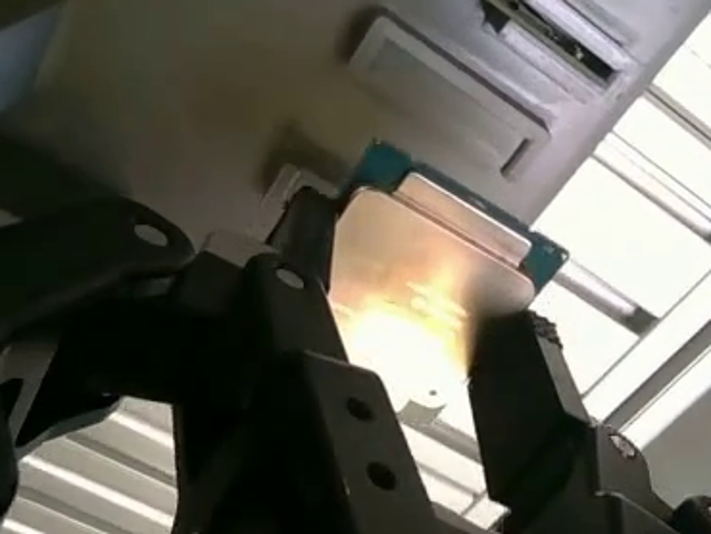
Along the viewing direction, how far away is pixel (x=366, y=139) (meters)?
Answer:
0.224 m.
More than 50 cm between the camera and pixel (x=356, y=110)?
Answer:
No.
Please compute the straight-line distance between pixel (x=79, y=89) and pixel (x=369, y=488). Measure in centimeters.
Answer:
18.3 cm.
